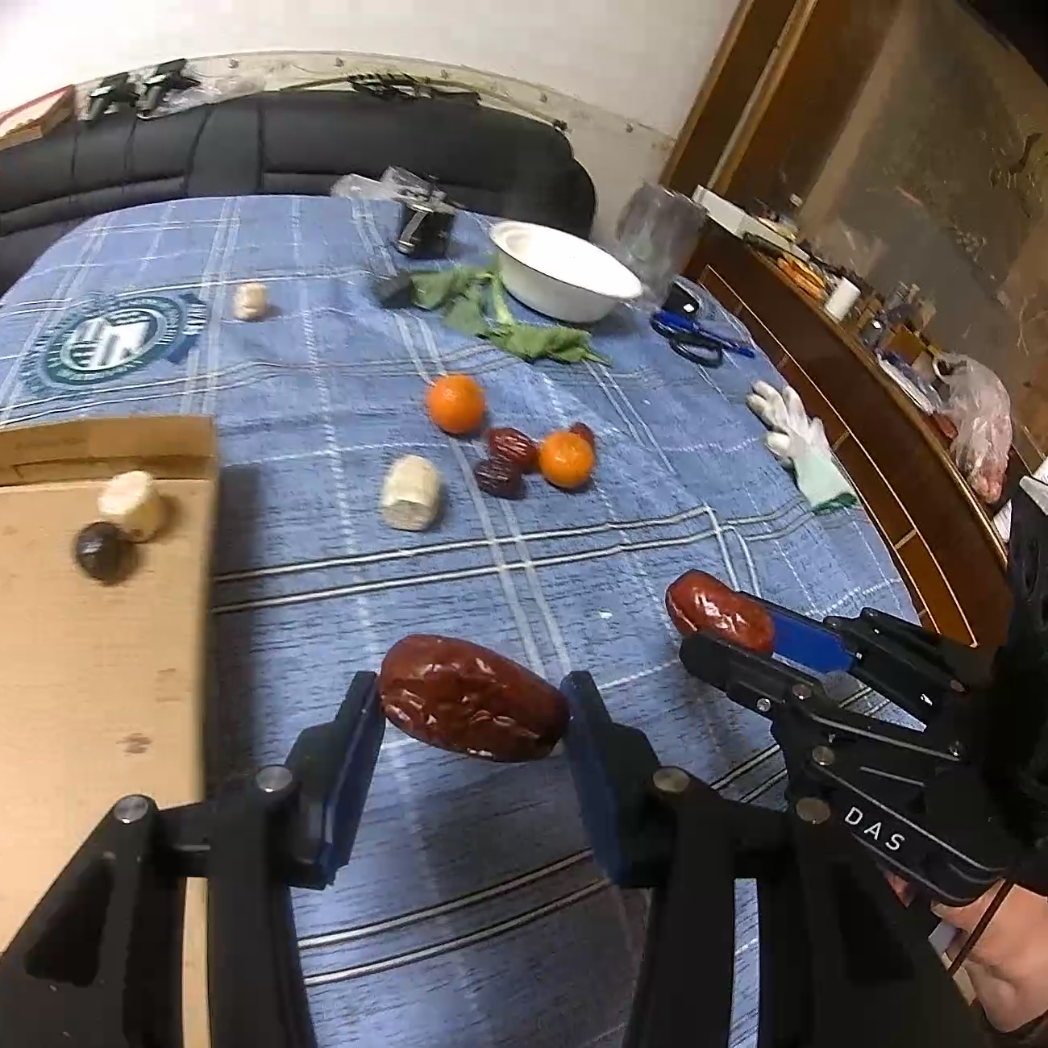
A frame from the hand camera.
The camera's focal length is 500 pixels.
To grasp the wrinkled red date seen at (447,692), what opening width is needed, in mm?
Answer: approx. 24 mm
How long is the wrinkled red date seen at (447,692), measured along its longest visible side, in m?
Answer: approx. 0.043 m
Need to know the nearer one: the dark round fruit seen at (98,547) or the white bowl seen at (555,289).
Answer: the dark round fruit
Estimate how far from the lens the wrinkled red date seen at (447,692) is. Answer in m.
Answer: approx. 0.103 m
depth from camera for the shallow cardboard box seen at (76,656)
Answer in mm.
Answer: approx. 155 mm
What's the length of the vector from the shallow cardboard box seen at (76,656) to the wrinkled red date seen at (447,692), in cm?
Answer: approx. 16.7 cm
